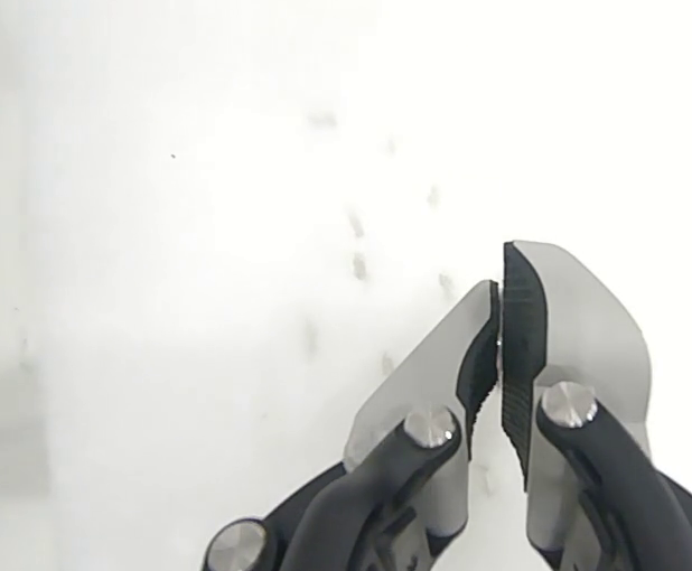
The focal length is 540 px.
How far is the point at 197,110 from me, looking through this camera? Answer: 7.1 in
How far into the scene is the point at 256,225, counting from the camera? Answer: 7.0 in
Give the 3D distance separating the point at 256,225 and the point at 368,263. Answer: 1.5 in
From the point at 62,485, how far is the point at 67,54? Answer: 4.9 in
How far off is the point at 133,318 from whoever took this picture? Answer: 6.7 in
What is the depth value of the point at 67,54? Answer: 7.0 in
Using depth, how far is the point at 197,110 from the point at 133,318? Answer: 2.6 in
